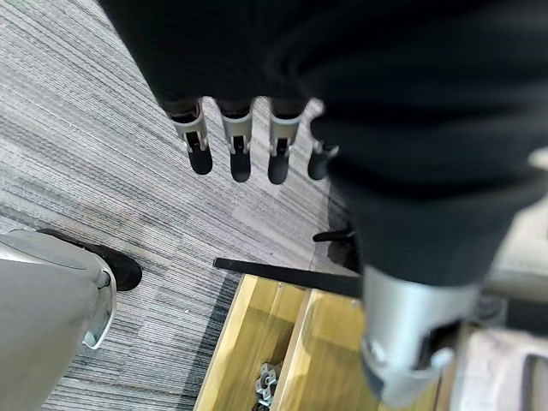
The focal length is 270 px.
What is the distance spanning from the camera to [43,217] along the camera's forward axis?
1.479 ft

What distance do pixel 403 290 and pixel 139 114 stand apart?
24.05 inches

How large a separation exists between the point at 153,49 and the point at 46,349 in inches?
7.86

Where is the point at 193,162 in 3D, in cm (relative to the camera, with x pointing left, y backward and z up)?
(5.6, -17.5, 3.9)

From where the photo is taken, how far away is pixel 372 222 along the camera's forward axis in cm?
5.2

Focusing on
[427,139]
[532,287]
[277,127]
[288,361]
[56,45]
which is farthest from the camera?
[56,45]

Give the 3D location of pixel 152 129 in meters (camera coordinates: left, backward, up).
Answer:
(0.256, -0.543, 0.187)

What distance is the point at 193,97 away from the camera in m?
0.076

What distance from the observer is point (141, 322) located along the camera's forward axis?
51.6cm

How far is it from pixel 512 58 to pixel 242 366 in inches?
21.84

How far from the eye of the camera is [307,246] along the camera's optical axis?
2.430 feet

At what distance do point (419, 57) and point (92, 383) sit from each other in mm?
640

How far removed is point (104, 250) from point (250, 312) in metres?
0.287

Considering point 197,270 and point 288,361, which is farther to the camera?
point 197,270

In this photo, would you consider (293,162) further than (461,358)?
Yes

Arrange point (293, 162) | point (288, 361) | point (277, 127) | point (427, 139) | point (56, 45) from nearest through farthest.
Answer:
point (427, 139) < point (277, 127) < point (288, 361) < point (56, 45) < point (293, 162)

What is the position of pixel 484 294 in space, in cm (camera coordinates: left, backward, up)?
(-14.8, -19.3, -5.3)

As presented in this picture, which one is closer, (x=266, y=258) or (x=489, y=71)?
(x=489, y=71)

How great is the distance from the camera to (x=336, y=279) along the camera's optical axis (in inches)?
11.93

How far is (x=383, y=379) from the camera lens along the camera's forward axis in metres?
0.062

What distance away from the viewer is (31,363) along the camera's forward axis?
15.3 centimetres

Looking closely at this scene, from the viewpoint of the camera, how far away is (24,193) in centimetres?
44.0

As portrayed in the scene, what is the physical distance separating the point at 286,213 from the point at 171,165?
30.1 cm
